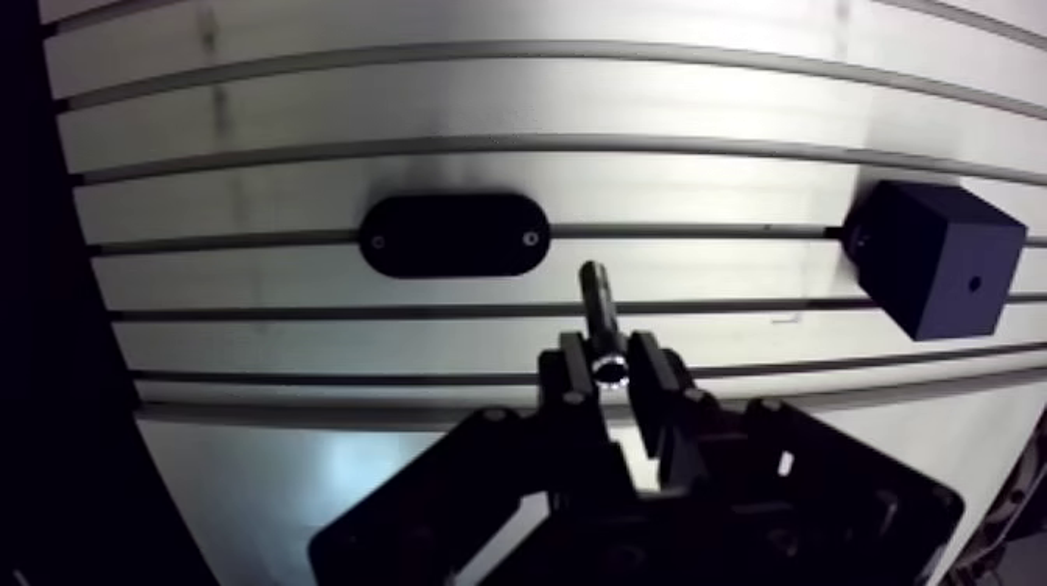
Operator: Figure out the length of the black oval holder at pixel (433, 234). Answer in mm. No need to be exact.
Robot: around 101mm
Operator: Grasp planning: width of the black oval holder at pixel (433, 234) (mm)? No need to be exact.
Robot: around 44mm
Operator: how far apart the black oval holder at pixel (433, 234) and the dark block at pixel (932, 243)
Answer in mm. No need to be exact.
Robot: around 275mm
